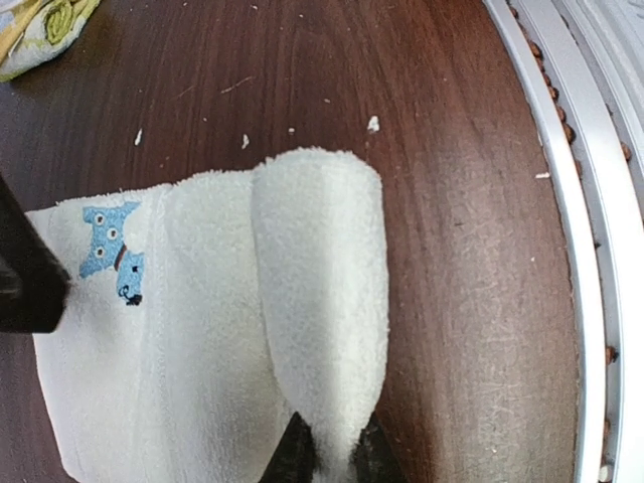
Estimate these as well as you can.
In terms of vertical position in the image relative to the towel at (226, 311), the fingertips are further down.
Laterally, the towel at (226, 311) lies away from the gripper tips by 3.8 cm left.
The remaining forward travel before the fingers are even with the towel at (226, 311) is 3.2 cm.
